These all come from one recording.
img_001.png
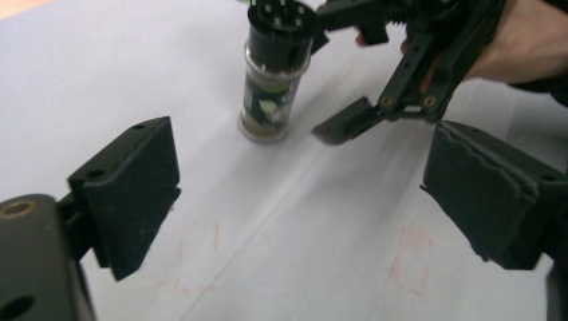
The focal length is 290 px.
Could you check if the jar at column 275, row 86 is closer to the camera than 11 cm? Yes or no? no
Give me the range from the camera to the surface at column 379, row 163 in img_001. 25.1 cm
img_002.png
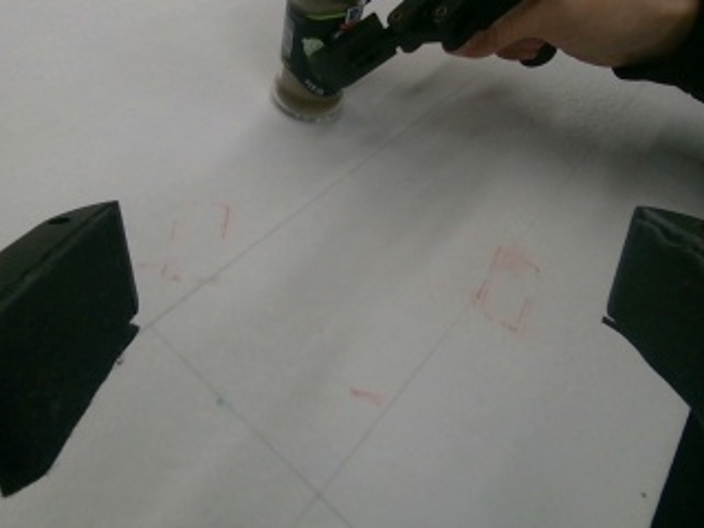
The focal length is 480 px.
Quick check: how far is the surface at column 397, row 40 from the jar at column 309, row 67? 4.6 cm
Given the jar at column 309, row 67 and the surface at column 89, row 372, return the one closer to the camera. the surface at column 89, row 372
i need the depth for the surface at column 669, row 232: 7.6 cm
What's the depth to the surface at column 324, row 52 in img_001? 31.2 cm
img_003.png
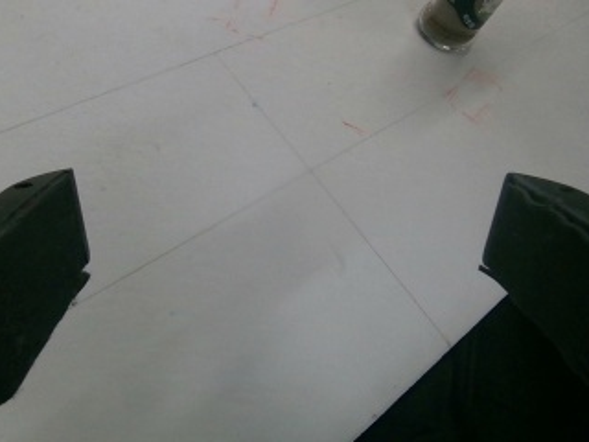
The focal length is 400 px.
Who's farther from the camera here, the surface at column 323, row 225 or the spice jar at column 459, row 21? the spice jar at column 459, row 21
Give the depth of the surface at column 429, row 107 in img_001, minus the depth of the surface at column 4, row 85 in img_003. -3.0 cm
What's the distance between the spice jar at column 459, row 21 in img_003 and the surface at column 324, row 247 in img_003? 18.5 cm
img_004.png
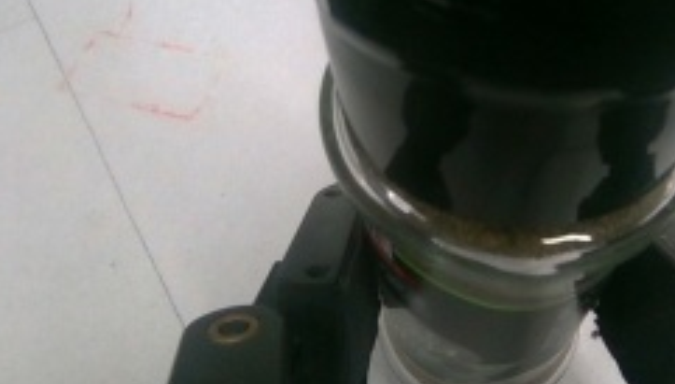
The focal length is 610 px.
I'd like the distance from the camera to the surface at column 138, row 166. 16.5 cm
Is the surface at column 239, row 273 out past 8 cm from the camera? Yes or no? yes
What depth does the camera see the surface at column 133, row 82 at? 18.1 cm
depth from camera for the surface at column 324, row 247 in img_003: 19.5 cm
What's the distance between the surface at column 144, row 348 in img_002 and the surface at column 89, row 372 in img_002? 11.8 cm
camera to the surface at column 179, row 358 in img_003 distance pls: 15.7 cm
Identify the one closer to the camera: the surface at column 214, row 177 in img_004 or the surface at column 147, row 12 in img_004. the surface at column 214, row 177 in img_004
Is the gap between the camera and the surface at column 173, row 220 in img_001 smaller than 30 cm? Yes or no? yes
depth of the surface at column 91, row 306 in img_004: 14.7 cm
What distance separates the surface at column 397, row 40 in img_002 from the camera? 22.5 cm
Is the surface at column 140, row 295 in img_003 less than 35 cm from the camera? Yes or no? yes
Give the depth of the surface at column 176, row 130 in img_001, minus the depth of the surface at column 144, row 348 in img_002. 4.8 cm
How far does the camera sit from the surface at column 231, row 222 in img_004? 15.3 cm
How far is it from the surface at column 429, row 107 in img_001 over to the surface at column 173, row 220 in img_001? 17.3 cm
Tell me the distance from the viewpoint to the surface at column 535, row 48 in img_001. 18.6 cm
